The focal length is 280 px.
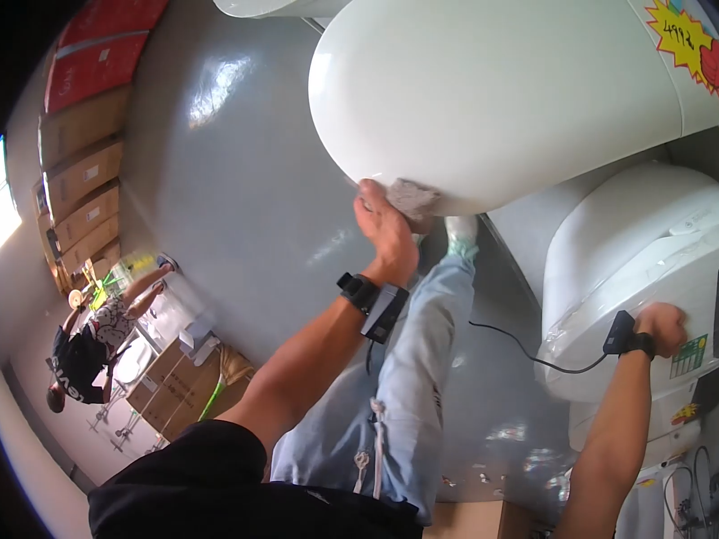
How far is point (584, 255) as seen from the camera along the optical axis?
43.3 centimetres

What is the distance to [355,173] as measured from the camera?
0.39 m

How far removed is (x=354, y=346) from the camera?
350 mm

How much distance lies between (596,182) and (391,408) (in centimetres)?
77.9

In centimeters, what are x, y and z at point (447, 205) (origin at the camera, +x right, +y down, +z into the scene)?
(11.9, -9.0, 35.9)

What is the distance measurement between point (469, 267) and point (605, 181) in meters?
0.52

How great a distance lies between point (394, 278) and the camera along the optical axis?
364 mm

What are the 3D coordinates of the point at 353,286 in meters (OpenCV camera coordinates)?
(-0.008, 0.021, 0.352)

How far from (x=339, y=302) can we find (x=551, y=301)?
0.50 metres

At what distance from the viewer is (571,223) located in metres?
0.57

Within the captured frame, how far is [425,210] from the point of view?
0.35 meters

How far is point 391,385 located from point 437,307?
0.20 meters

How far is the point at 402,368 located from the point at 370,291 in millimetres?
215

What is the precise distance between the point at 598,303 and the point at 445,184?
1.148ft

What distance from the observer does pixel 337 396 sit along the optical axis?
50.0cm

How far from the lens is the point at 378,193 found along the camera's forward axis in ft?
1.25

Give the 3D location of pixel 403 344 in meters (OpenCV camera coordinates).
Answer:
(0.083, 0.145, 0.516)

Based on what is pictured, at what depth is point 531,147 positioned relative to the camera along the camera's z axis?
0.914ft

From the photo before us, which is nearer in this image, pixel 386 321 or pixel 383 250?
pixel 386 321

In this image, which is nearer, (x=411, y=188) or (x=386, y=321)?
(x=386, y=321)
